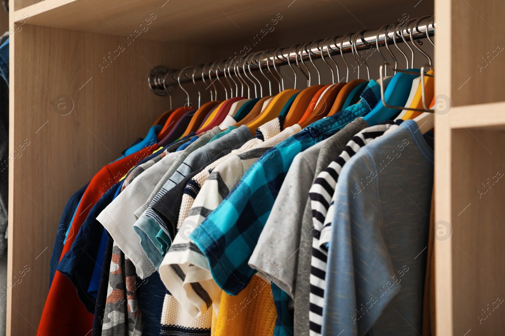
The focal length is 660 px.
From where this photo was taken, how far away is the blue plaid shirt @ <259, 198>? Close to 1103 mm.
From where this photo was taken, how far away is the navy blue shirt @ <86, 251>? Close to 1339 mm.
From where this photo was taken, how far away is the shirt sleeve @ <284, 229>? Close to 1055 mm.
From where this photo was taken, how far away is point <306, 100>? Close to 1392 mm.
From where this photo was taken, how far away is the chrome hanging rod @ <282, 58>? Close to 1525 mm.
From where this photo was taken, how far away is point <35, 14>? Close to 1490 mm.
